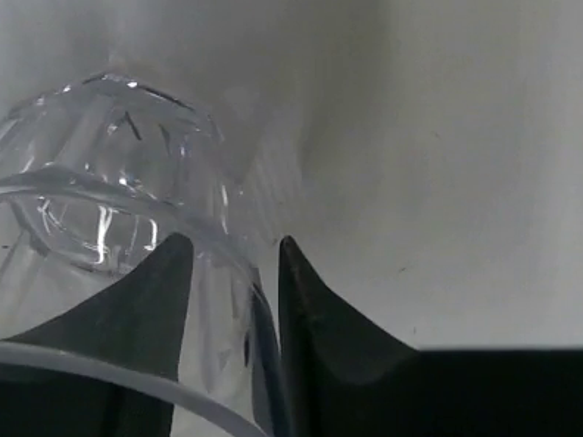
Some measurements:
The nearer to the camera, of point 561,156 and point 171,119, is point 171,119.
